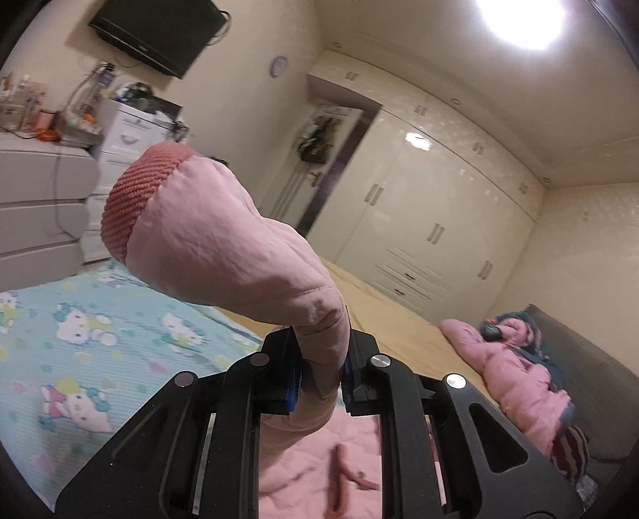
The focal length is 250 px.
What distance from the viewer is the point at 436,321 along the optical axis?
2600 millimetres

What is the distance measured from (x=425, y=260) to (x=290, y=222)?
1.659 m

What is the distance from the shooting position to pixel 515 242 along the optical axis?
229.2cm

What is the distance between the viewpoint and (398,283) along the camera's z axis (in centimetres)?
261.2

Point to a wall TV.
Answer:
(159,31)

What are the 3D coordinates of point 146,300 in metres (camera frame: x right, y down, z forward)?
(-0.371, 0.099, 0.427)

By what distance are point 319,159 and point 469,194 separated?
5.865ft

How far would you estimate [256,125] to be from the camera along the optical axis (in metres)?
2.290

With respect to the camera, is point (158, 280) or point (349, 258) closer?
point (158, 280)

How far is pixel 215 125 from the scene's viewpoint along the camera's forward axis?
1.740 metres

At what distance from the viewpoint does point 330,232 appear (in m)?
2.650

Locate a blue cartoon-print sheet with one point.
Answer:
(80, 339)

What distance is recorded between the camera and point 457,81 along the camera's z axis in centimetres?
181.3

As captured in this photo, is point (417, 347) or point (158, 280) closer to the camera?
point (158, 280)

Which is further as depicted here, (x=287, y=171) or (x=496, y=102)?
(x=287, y=171)

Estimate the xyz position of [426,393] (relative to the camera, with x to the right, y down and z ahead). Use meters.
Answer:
(0.035, 0.045, 0.064)

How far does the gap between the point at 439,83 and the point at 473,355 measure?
2678 mm

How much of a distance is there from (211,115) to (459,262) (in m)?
2.866

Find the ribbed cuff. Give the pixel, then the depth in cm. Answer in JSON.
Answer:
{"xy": [135, 191], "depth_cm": 5.1}

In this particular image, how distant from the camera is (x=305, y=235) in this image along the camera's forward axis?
271.7 centimetres
